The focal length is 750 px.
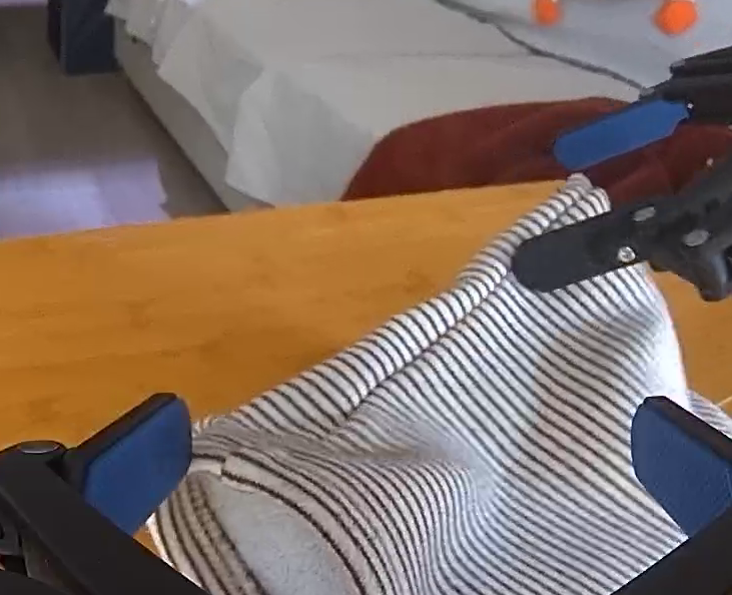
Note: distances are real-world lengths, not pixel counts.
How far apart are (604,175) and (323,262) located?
36.8 cm

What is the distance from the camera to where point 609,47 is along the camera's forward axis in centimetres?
126.5

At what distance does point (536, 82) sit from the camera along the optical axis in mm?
1130

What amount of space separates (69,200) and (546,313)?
4.872ft

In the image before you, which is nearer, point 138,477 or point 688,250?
point 138,477

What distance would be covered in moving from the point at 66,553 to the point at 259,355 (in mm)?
291

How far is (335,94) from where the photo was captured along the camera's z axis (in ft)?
3.330

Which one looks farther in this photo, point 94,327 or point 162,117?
point 162,117

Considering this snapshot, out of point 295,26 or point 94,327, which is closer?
point 94,327

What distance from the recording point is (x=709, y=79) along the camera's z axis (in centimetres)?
25.9

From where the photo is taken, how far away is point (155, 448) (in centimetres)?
12.5

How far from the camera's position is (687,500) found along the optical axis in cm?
11.5

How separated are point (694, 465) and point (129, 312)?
0.319m

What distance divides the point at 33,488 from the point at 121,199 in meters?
1.574

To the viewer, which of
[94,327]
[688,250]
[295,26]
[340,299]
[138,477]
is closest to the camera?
[138,477]

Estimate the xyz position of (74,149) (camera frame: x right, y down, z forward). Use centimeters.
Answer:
(-72.9, -35.3, 174.7)

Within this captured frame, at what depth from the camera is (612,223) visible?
21.0 centimetres

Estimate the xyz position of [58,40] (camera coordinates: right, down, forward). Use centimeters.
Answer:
(-103.1, -82.5, 223.8)

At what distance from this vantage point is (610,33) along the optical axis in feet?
4.116

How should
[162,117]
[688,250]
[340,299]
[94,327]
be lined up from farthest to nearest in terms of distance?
[162,117]
[340,299]
[94,327]
[688,250]

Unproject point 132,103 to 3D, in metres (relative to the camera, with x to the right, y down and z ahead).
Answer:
(-0.682, -0.548, 2.054)

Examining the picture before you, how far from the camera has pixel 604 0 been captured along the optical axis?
4.107ft
